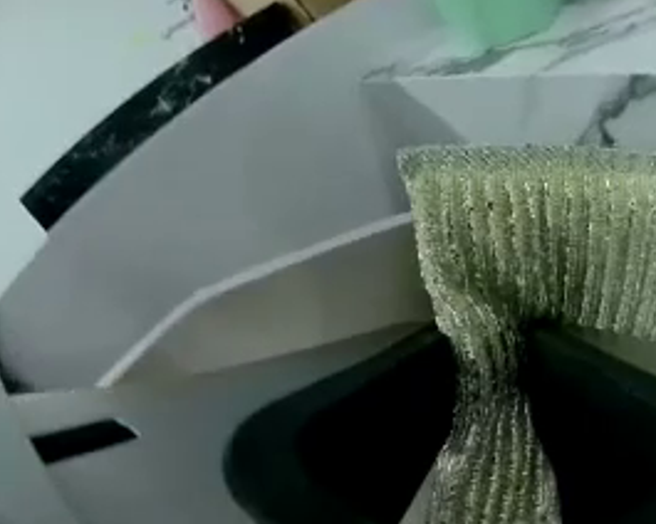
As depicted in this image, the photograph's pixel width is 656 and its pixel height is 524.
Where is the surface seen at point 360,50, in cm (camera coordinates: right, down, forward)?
(1.1, -12.2, 20.3)

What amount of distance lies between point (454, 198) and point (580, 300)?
1.93 inches

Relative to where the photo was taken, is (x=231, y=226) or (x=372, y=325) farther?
(x=231, y=226)

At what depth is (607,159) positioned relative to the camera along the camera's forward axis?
8.2 cm

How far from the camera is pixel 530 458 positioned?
11.0 centimetres

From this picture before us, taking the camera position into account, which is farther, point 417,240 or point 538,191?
point 417,240

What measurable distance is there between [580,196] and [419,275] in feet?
0.18

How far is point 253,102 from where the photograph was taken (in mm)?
197

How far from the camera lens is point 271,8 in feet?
1.86

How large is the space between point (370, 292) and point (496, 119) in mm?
82

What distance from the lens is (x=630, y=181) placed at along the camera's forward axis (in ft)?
0.26

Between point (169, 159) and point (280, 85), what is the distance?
6.8 cm

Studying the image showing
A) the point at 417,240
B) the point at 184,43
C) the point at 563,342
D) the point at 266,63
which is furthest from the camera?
the point at 184,43

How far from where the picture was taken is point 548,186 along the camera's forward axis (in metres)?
0.09

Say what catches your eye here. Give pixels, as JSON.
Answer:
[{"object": "green-gold mesh scrubber", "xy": [570, 243]}]

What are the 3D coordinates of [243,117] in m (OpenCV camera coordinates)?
(-0.047, -0.072, 0.199)

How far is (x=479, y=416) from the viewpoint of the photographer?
112 millimetres

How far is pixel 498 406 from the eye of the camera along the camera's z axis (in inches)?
4.25
